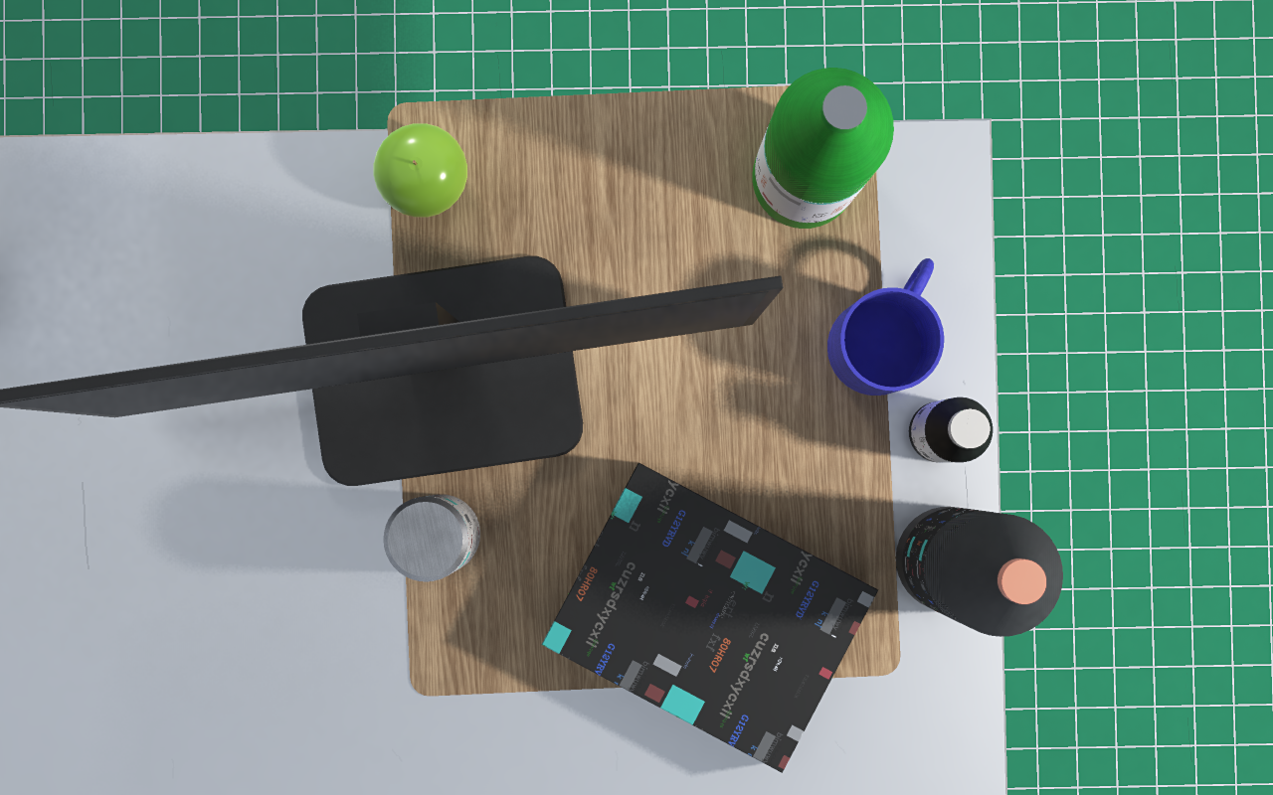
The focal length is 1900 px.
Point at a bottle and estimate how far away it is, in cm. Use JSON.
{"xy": [821, 146], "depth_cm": 132.6}
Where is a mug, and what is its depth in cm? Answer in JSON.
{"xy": [888, 338], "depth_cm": 159.0}
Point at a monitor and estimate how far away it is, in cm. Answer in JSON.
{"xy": [427, 403], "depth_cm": 158.1}
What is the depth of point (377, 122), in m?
2.339
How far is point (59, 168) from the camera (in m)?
1.600
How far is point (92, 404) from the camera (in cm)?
133.0
